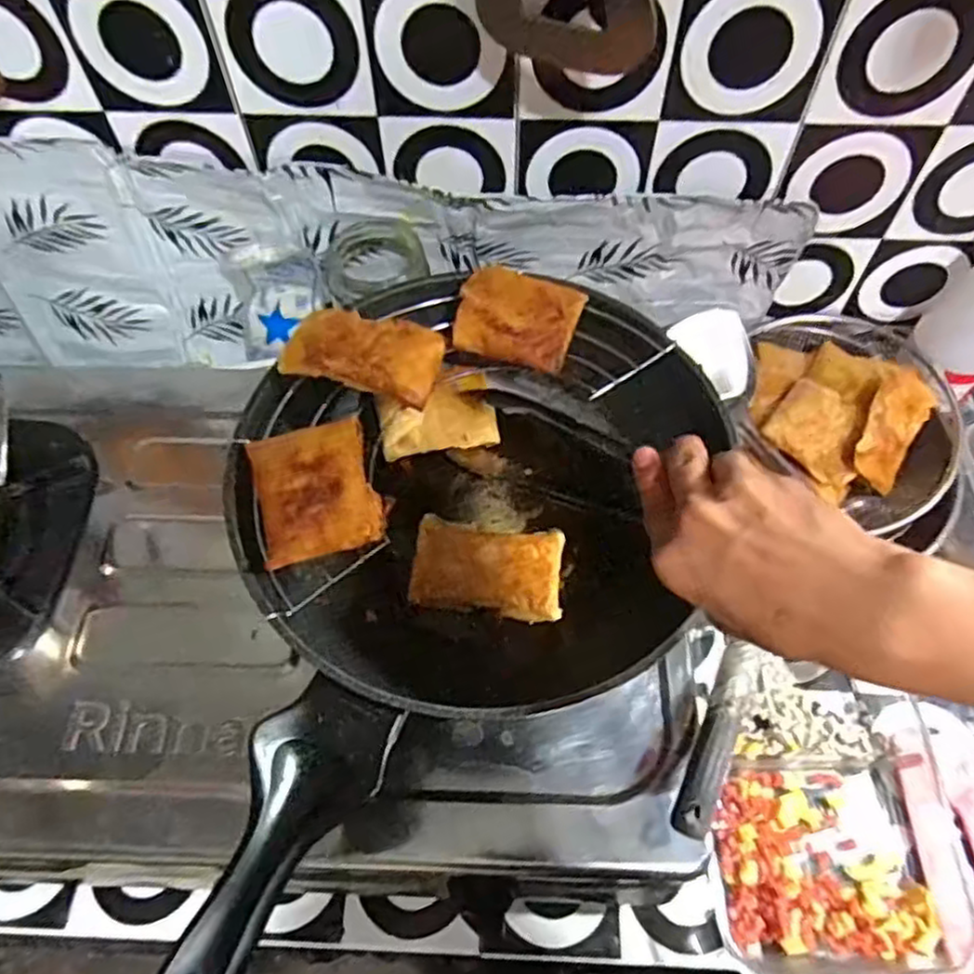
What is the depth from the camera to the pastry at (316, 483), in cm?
41.2
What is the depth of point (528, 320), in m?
0.461
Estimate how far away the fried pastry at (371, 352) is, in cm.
45.8
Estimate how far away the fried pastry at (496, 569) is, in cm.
48.0
